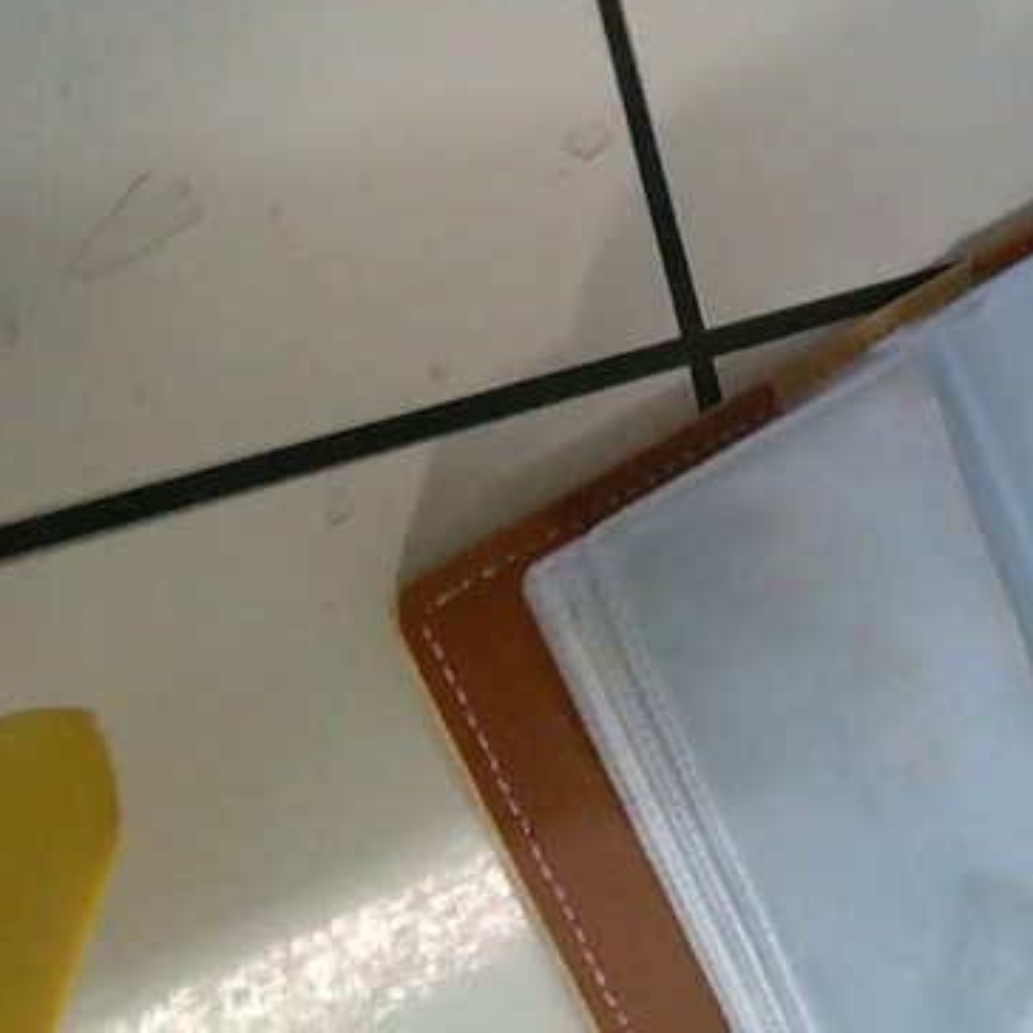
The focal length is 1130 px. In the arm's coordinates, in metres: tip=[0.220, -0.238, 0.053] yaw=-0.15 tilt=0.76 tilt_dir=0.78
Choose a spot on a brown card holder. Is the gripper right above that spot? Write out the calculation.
Brown card holder: at (543, 784)
Spot straight below the gripper: (462, 694)
Error right in the image ≈ 0.010 m
Error up in the image ≈ -0.011 m
Image right, in the arm's axes = (cos(yaw), sin(yaw)) = (cos(-0.15), sin(-0.15)) = (0.989, -0.149)
Image up, in the arm's axes = (-sin(yaw), cos(yaw)) = (0.149, 0.989)
Move = error right · image right + error up · image up = 0.010 · (0.989, -0.149) + (-0.011) · (0.149, 0.989) = (0.008, -0.012) m
Target = tip + move = (0.220, -0.238) + (0.008, -0.012) = (0.228, -0.250) m
Distance to move = √(0.008² + (-0.012)²) = 0.014 m
Lined up (within 0.02 m)? 0.014 < 0.02, so yes
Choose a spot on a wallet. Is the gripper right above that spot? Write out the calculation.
Wallet: at (818, 705)
Spot straight below the gripper: (462, 694)
Error right in the image ≈ 0.043 m
Error up in the image ≈ -0.004 m
Image right, in the arm's axes = (cos(yaw), sin(yaw)) = (cos(-0.15), sin(-0.15)) = (0.989, -0.149)
Image up, in the arm's axes = (-sin(yaw), cos(yaw)) = (0.149, 0.989)
Move = error right · image right + error up · image up = 0.043 · (0.989, -0.149) + (-0.004) · (0.149, 0.989) = (0.042, -0.010) m
Target = tip + move = (0.220, -0.238) + (0.042, -0.010) = (0.262, -0.248) m
Distance to move = √(0.042² + (-0.010)²) = 0.043 m
Lined up (within 0.02 m)? 0.043 ≥ 0.02, so no
